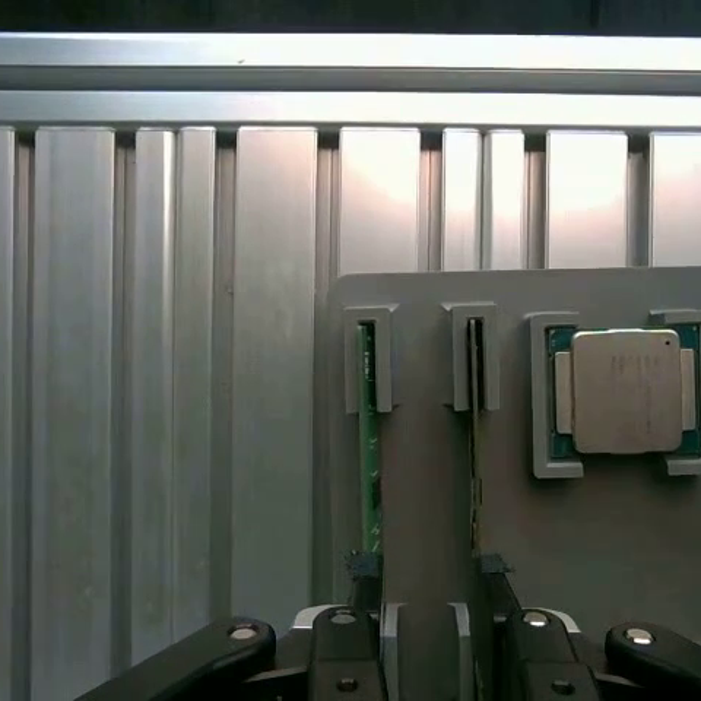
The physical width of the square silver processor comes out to 3.8 cm.
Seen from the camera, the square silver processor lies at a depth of 19.9 cm.
